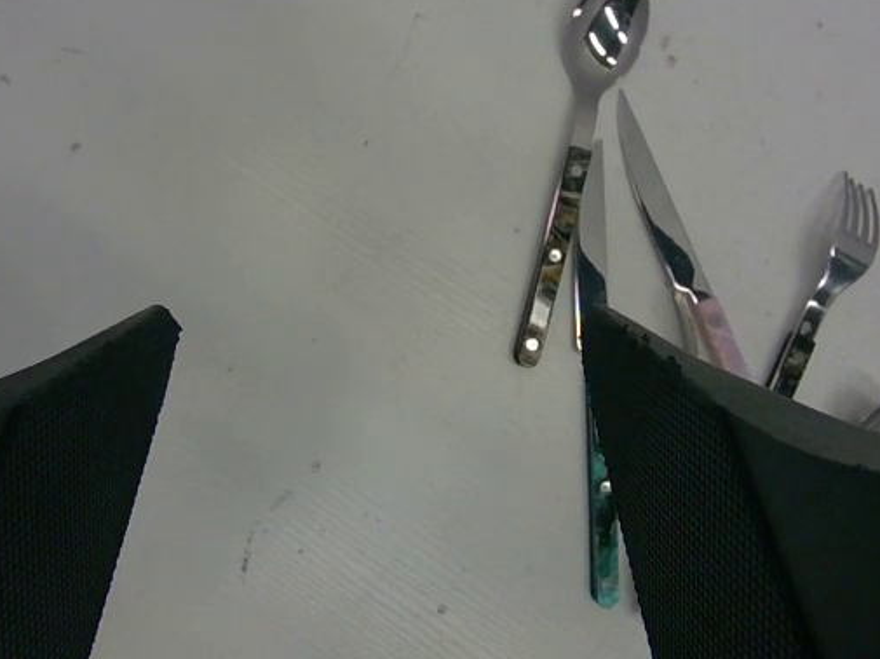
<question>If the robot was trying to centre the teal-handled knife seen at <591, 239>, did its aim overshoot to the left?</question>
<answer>yes</answer>
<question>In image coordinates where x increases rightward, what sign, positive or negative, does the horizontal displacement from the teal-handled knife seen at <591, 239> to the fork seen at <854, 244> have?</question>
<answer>positive</answer>
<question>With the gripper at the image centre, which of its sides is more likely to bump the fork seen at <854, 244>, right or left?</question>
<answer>right</answer>
